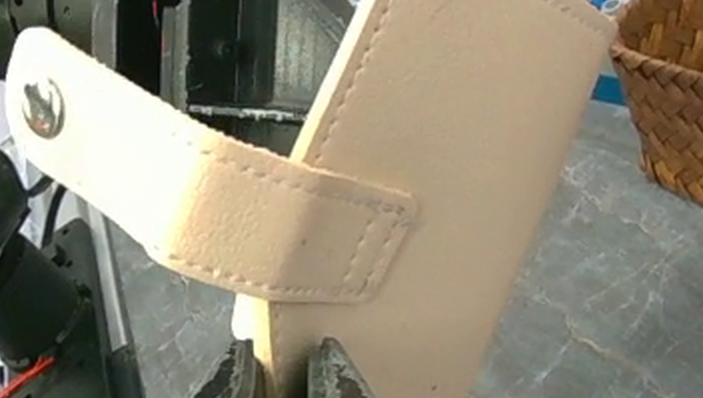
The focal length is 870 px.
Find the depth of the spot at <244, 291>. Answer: 12.4 centimeters
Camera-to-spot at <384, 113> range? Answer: 13.3 centimeters
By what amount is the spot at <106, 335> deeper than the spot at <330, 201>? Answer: 38.0 centimeters
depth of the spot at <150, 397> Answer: 45.7 centimeters
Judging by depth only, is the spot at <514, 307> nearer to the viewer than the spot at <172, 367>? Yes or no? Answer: yes
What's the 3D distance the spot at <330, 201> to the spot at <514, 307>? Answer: 27.3 centimeters
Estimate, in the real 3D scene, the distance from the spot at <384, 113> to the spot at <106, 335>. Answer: 41.5 centimeters
